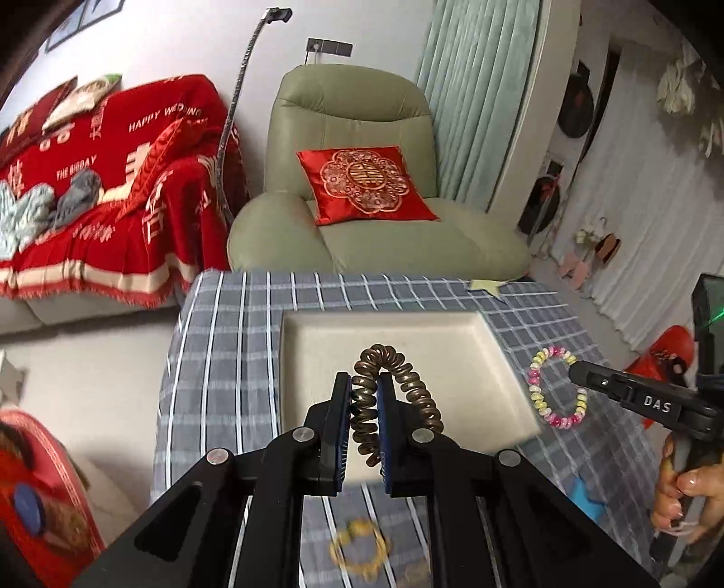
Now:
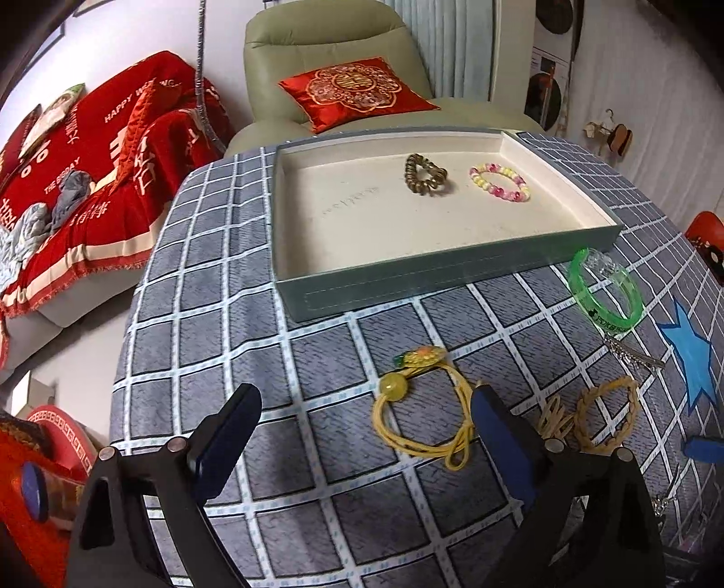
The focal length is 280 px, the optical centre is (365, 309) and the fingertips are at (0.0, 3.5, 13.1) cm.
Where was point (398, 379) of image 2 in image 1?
[345, 533]
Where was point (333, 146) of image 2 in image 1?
[331, 316]
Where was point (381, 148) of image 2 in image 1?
[371, 322]
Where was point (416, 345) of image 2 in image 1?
[359, 514]
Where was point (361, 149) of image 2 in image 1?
[353, 321]
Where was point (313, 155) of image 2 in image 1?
[313, 320]
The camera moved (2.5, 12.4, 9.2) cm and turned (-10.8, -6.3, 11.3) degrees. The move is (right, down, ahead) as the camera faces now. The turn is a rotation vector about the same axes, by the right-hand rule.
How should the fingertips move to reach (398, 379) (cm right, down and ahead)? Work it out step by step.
Same point in image 1: (345, 533)
Lens distortion: too large to triangulate
Estimated depth ≈ 12.5 cm
Right of the camera = (x - centre x) * depth / focal length = (398 - 365) * 12.5 / 280 = 1.5 cm
Down from the camera = (y - centre y) * depth / focal length = (379 - 309) * 12.5 / 280 = 3.1 cm
Offset = (right, down, depth) - fingertips = (1.5, 3.1, 12.5) - (0.0, 3.5, 13.1) = (1.5, -0.4, -0.6) cm
Between the fingers? yes
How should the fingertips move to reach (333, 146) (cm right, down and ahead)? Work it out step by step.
Same point in image 1: (331, 316)
Lens distortion: too large to triangulate
Estimated depth ≈ 26.5 cm
Right of the camera ≈ -3.4 cm
Down from the camera ≈ -17.7 cm
Offset = (right, down, depth) - fingertips = (-3.4, -17.7, 26.5) - (0.0, 3.5, 13.1) = (-3.4, -21.2, 13.4) cm
Between the fingers? no
